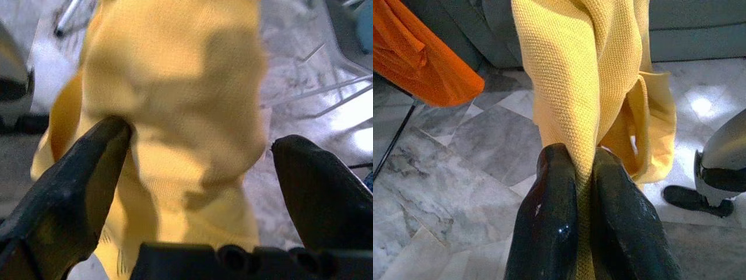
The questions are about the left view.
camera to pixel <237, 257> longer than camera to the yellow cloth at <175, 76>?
No
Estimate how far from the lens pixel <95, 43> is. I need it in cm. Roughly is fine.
That's 8cm.
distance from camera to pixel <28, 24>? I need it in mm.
Roughly 787mm.
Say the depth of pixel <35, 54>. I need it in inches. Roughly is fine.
It's about 30in away.
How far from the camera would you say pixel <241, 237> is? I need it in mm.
Roughly 101mm from the viewpoint.
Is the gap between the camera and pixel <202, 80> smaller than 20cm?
Yes
